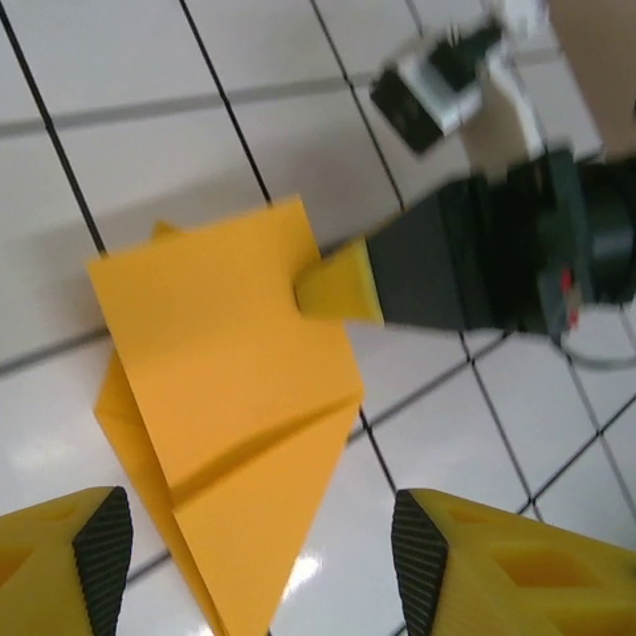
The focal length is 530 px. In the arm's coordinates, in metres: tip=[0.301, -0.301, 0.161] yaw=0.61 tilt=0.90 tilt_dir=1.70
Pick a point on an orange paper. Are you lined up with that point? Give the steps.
Orange paper: at (232, 394)
Where the gripper would land if lowered vertically: (81, 497)
Error right in the picture ≈ 0.051 m
Error up in the picture ≈ 0.042 m
Picture right, in the arm's axes = (cos(yaw), sin(yaw)) = (cos(0.61), sin(0.61)) = (0.820, 0.573)
Picture up, in the arm's axes = (-sin(yaw), cos(yaw)) = (-0.573, 0.820)
Move = error right * picture right + error up * picture up = 0.051 * (0.820, 0.573) + 0.042 * (-0.573, 0.820) = (0.018, 0.064) m
New position = tip + move = (0.301, -0.301) + (0.018, 0.064) = (0.319, -0.237) m
Distance to move = sqrt(0.018^2 + 0.064^2) = 0.066 m
Lined up (within 0.02 m)? 0.066 >= 0.02, so no
